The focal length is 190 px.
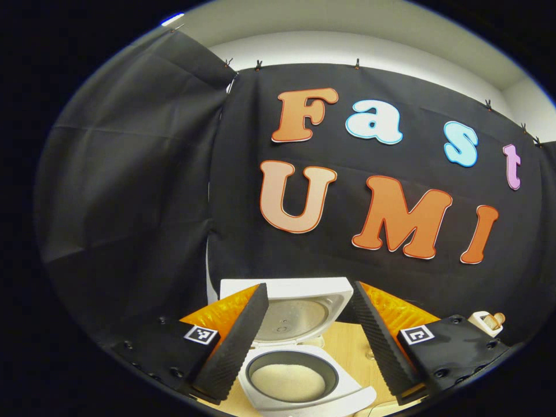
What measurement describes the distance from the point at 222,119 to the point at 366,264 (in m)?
1.020

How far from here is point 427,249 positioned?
0.527 metres

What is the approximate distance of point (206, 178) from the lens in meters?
0.856

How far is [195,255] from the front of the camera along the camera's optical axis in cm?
83.8

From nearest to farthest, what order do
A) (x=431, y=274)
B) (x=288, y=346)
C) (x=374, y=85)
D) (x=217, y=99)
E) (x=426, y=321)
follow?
(x=426, y=321)
(x=288, y=346)
(x=431, y=274)
(x=374, y=85)
(x=217, y=99)

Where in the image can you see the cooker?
(300, 379)

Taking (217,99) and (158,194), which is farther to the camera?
(217,99)

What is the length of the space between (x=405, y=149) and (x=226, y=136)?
0.798 metres

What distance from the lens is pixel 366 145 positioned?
0.605 m

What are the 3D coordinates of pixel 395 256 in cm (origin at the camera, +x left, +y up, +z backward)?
(-44.4, -21.4, -58.1)

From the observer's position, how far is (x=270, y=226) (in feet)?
2.561

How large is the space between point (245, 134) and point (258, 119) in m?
0.100

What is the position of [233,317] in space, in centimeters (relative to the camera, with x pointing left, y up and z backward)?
(3.2, -7.8, -9.7)

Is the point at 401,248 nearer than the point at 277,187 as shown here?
Yes

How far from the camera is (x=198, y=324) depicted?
0.085 m

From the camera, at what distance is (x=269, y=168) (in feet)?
2.490

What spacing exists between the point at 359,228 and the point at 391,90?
0.717m

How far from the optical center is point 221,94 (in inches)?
30.74
